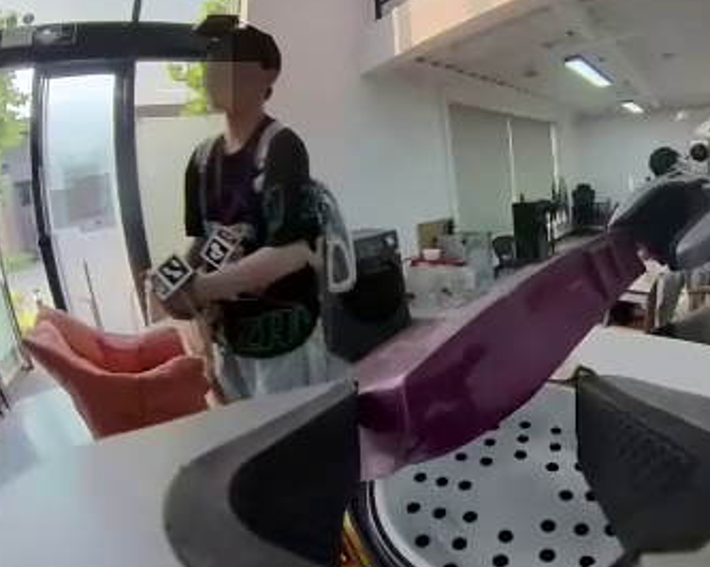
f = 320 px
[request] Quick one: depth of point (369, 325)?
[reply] 96.4 inches
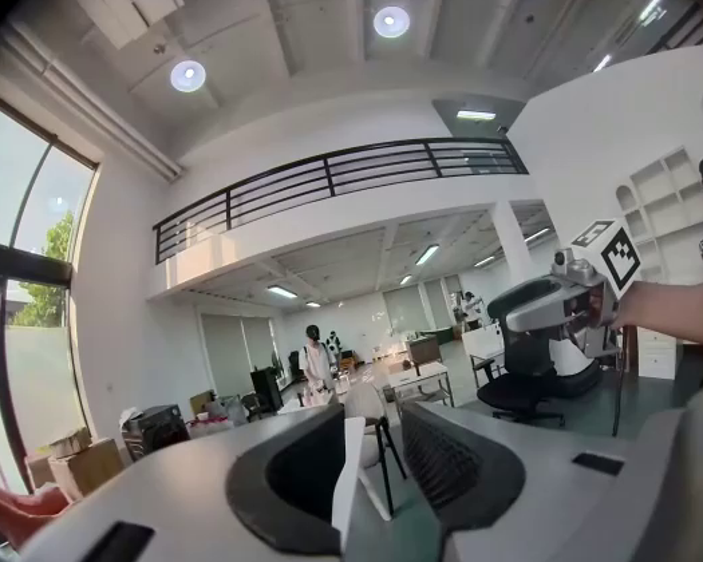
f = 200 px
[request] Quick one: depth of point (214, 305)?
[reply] 165.3 inches
